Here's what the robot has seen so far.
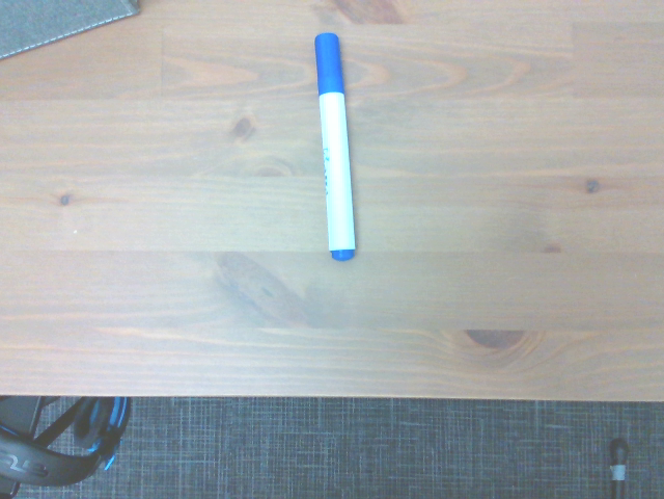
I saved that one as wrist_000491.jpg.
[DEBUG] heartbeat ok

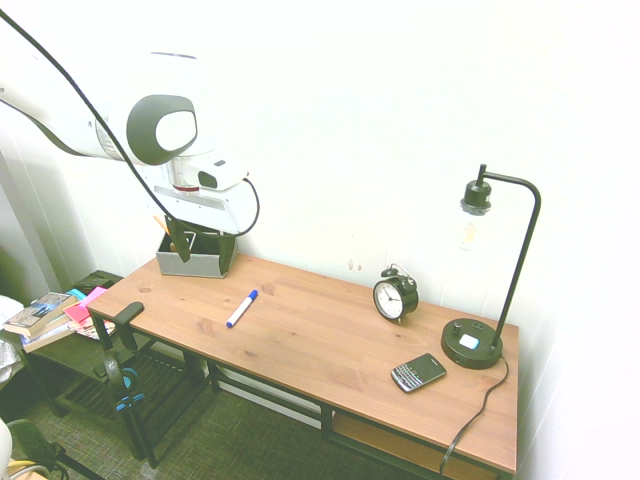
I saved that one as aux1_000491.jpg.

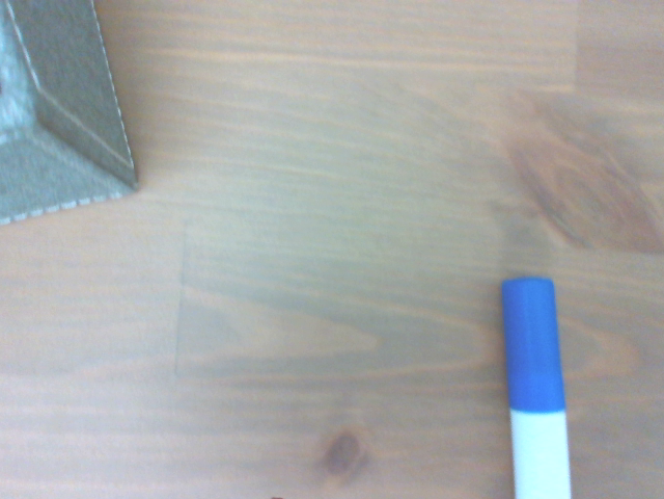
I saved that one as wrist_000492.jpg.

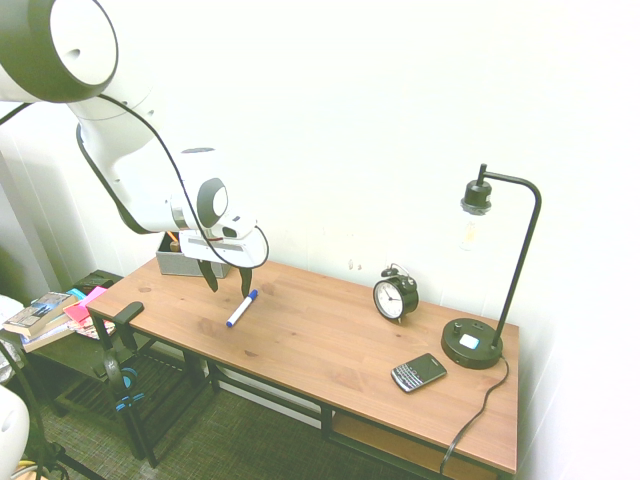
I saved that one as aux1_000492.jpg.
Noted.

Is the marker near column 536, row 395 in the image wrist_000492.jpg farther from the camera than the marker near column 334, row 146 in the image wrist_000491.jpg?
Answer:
nope
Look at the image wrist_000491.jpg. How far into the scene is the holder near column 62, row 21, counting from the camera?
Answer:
around 38.0 cm
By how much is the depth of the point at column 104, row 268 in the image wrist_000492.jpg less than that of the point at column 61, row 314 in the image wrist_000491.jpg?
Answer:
19.3 cm
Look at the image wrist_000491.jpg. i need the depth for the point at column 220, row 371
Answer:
around 38.0 cm
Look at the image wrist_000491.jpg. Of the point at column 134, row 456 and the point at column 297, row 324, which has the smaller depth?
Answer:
the point at column 297, row 324
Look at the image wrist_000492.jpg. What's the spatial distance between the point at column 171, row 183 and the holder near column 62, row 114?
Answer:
around 5.9 cm
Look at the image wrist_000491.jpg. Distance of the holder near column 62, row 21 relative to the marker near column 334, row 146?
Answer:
around 18.0 cm
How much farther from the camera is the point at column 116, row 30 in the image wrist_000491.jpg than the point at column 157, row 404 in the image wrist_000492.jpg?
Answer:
20.3 cm
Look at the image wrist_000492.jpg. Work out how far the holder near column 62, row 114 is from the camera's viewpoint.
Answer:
around 13.7 cm
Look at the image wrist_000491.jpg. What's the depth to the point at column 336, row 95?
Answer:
around 37.1 cm
